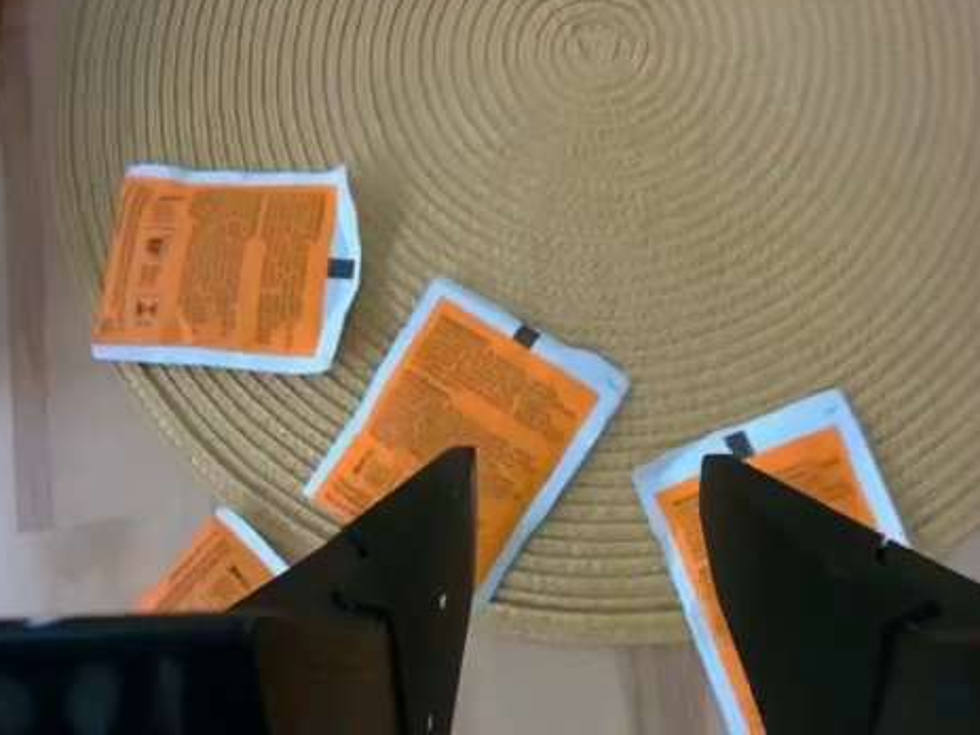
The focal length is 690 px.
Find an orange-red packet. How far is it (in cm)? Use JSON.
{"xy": [231, 279], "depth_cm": 21.2}
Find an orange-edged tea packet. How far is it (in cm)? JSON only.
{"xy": [480, 385], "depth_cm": 20.4}
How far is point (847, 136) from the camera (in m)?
0.22
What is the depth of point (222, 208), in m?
0.22
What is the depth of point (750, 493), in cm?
8.9
